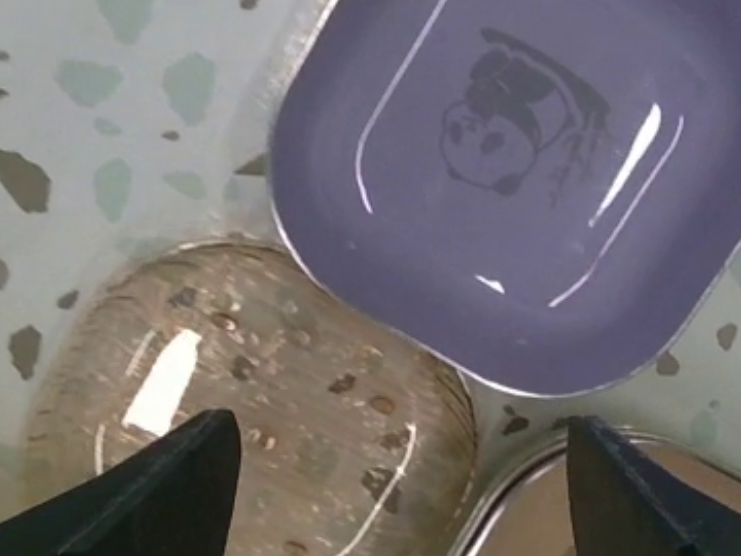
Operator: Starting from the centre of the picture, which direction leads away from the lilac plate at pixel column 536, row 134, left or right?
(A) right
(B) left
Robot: B
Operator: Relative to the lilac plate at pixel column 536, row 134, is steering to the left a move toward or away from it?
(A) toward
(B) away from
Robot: B
